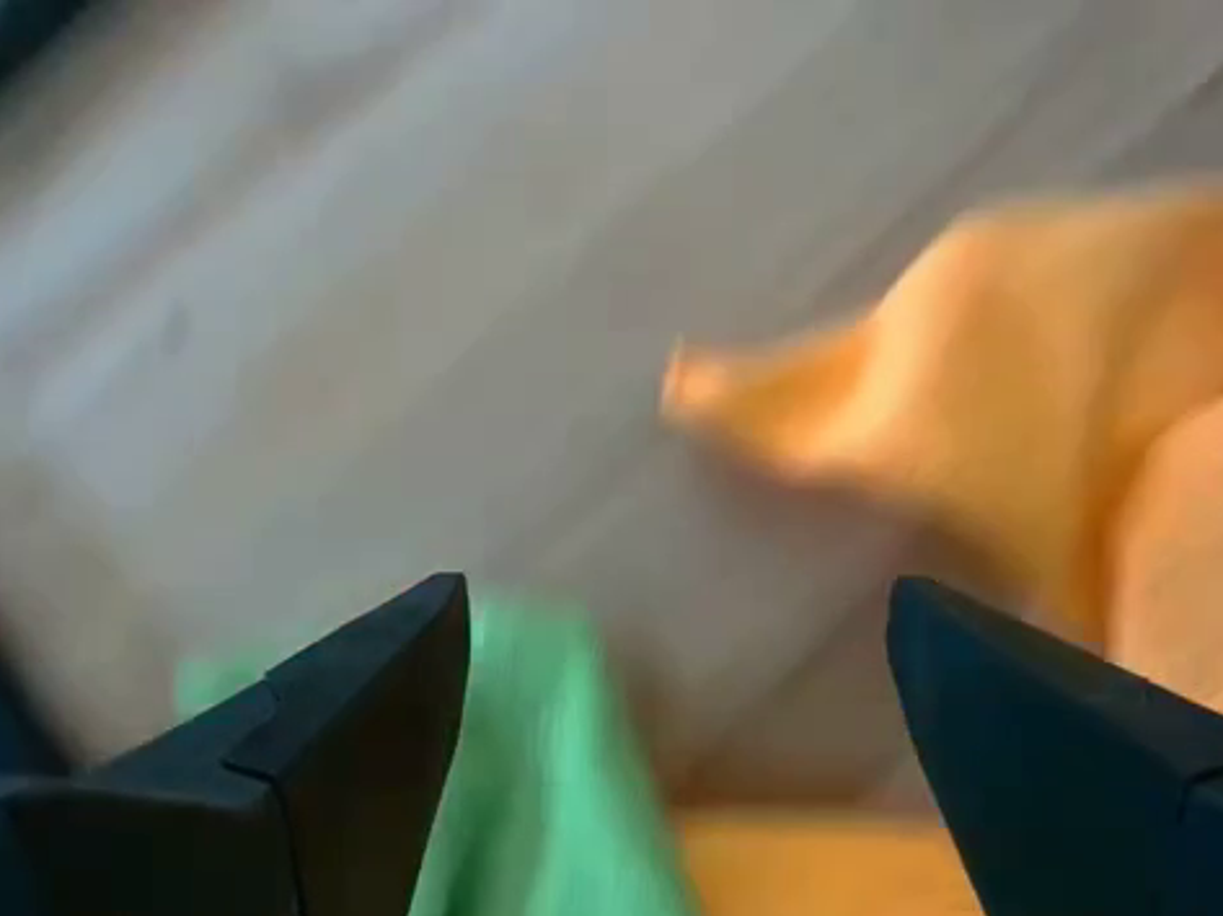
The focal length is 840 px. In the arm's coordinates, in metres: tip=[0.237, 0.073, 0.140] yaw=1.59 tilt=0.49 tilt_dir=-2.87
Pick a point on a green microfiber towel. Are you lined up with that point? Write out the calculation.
Green microfiber towel: at (544, 774)
Spot straight below the gripper: (712, 593)
Gap right in the image: about -0.041 m
Gap up in the image: about -0.044 m
Image right, in the arm's axes = (cos(yaw), sin(yaw)) = (cos(1.59), sin(1.59)) = (-0.019, 1.000)
Image up, in the arm's axes = (-sin(yaw), cos(yaw)) = (-1.000, -0.019)
Move = gap right * image right + gap up * image up = -0.041 * (-0.019, 1.000) + (-0.044) * (-1.000, -0.019) = (0.045, -0.040) m
Goal = tip + move = (0.237, 0.073) + (0.045, -0.040) = (0.282, 0.033) m
Distance to move = sqrt(0.045^2 + (-0.040)^2) = 0.060 m
Lined up (within 0.02 m)? 0.060 >= 0.02, so no
